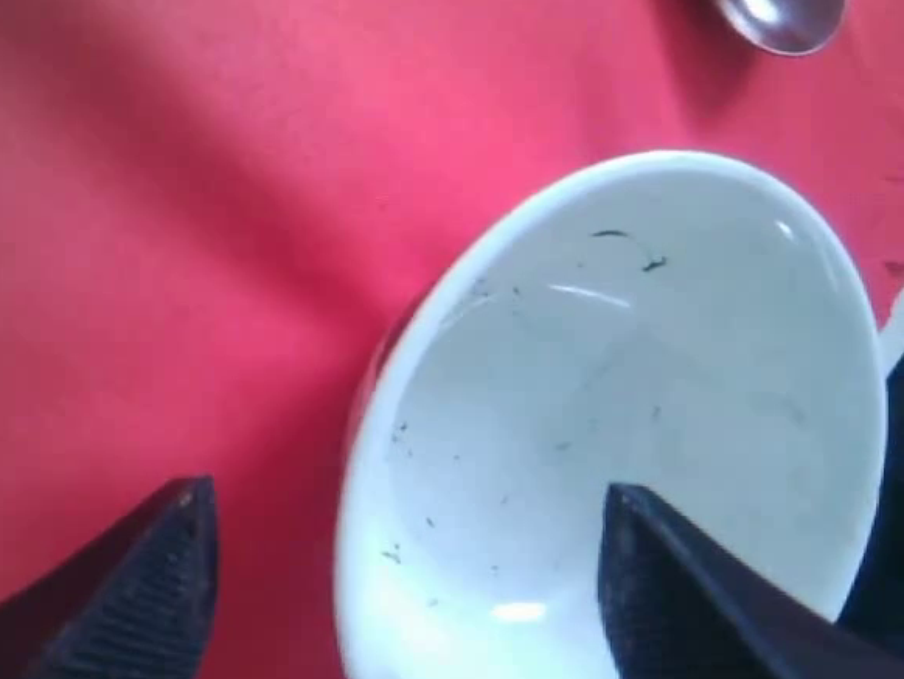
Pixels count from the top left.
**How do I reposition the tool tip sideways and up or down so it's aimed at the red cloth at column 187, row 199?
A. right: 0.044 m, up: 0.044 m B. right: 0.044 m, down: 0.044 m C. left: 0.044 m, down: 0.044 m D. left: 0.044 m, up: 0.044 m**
D

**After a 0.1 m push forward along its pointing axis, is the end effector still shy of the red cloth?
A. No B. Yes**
A

